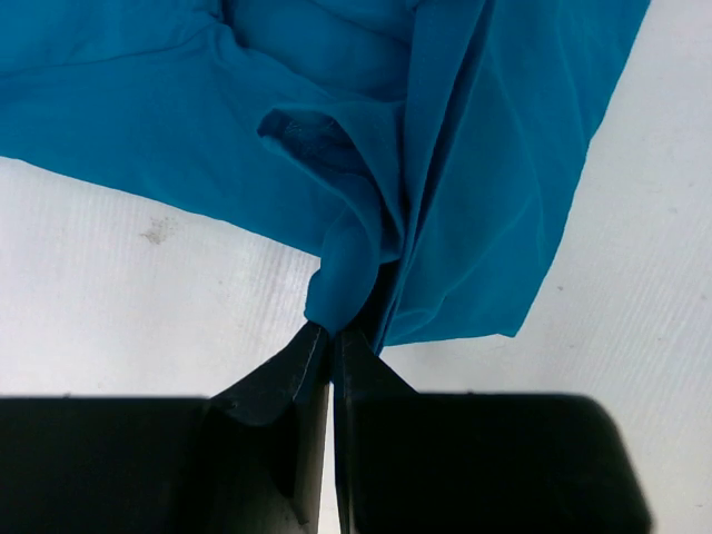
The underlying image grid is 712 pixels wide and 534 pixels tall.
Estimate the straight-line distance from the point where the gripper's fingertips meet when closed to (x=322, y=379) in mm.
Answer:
35

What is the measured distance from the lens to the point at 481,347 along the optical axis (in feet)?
0.895

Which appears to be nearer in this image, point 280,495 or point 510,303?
point 280,495

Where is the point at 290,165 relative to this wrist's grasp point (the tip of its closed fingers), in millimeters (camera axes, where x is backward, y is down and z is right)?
(-88, -76, -27)

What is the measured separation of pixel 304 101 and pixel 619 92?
0.565 feet

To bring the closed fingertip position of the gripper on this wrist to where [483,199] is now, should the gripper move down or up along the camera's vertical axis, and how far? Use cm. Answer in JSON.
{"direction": "up", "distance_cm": 5.3}

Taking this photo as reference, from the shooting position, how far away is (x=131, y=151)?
240 mm

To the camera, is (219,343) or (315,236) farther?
(219,343)

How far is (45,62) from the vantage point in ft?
0.753

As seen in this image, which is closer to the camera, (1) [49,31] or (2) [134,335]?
(1) [49,31]

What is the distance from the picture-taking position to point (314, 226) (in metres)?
0.244

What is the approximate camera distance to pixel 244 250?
0.858ft

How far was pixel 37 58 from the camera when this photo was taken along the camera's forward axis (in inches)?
9.02

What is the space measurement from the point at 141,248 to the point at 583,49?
0.871 ft

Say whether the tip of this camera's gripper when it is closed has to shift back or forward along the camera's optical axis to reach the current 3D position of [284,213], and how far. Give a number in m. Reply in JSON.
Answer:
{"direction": "forward", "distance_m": 0.095}

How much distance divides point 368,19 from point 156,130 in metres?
0.127

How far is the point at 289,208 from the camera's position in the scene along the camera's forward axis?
0.244m

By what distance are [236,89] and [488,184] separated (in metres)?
0.139

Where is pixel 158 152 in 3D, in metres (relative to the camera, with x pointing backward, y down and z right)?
(-0.239, -0.067, -0.107)

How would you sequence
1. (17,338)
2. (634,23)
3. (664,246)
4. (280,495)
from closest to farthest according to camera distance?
(280,495), (634,23), (664,246), (17,338)

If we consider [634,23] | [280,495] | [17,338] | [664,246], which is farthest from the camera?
[17,338]

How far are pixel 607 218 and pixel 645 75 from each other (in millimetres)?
79

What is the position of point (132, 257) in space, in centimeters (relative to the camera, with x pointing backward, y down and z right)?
(-26.4, -1.0, -13.3)

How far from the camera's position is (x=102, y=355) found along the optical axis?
0.917 feet

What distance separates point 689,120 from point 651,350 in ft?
0.451

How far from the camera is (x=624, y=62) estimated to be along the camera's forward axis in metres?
0.226

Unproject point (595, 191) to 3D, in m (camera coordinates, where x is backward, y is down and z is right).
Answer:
(-0.249, -0.047, 0.141)
